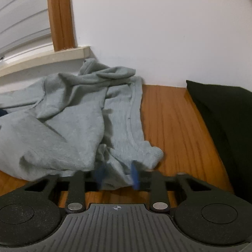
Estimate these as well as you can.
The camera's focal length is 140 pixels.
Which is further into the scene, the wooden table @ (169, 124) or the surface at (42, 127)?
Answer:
The wooden table @ (169, 124), by depth.
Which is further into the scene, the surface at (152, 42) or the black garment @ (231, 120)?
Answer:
The surface at (152, 42), by depth.
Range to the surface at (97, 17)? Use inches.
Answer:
Close to 11 inches.
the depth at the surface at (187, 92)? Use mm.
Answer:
I'd estimate 350 millimetres.
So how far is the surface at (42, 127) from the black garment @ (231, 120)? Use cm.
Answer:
Estimated: 33 centimetres.
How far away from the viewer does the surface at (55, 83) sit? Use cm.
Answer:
It's roughly 26 centimetres from the lens.
